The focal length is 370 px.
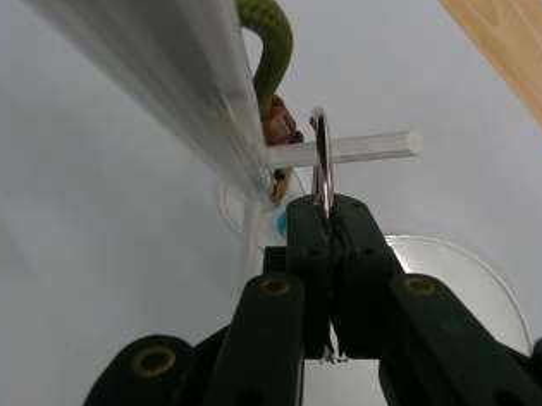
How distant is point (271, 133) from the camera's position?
0.424ft

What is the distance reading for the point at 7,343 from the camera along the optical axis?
0.268 meters

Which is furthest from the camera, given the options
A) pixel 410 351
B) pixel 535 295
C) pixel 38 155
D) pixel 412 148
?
pixel 38 155

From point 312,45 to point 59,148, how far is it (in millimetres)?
200

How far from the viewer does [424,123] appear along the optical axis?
264 millimetres

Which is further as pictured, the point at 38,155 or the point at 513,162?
the point at 38,155

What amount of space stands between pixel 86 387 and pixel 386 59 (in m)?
0.315

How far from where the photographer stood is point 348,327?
8.1 cm

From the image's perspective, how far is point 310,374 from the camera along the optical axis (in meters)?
0.240

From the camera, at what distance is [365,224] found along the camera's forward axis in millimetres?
96

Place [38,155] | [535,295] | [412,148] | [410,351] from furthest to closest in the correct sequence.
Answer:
[38,155] > [535,295] > [412,148] > [410,351]

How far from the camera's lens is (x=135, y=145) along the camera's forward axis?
10.86 inches

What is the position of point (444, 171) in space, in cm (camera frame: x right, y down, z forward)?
(12.4, -2.3, 26.0)

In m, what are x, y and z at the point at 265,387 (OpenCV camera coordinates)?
(-0.001, 0.025, 0.050)

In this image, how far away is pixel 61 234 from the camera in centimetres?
27.3

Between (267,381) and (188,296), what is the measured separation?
0.734 ft

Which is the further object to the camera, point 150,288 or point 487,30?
point 487,30

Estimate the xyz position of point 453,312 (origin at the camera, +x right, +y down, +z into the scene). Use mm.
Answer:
(32, 19, 63)

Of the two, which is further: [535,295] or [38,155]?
[38,155]

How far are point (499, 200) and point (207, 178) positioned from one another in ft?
0.684

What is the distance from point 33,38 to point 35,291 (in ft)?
0.614

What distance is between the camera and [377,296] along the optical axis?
0.260 ft

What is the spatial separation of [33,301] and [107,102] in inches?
5.96
